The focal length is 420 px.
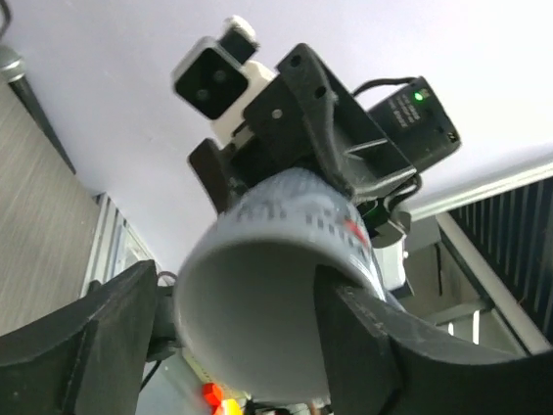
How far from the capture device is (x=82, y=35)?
60.6 cm

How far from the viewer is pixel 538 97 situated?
0.830m

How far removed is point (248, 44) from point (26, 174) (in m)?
0.423

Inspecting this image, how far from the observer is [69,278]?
0.566 m

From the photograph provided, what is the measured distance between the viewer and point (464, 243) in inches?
183.88

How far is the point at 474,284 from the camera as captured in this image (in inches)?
176.18

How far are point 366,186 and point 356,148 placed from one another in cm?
3.3

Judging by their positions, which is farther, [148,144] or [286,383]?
[148,144]

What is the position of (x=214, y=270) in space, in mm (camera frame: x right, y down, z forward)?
(-22, 22, 145)

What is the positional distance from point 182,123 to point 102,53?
0.169 metres

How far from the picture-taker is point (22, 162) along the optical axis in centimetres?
55.0

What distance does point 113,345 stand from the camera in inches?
3.58

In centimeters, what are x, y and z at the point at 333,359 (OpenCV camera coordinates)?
(1.5, 4.0, 11.2)

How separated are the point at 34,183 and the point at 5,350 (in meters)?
0.584

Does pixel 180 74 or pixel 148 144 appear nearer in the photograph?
pixel 180 74

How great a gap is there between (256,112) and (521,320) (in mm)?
4597

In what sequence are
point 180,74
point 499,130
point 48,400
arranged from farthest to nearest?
point 499,130, point 180,74, point 48,400

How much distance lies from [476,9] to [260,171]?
61.0 centimetres

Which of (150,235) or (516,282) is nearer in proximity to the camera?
(150,235)

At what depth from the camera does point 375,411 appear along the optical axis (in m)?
0.079

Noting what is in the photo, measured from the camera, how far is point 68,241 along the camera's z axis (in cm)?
59.9

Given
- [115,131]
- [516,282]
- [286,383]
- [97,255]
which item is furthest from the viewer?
[516,282]

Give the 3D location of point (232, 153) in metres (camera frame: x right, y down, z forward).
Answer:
(-0.030, -0.036, 0.283)
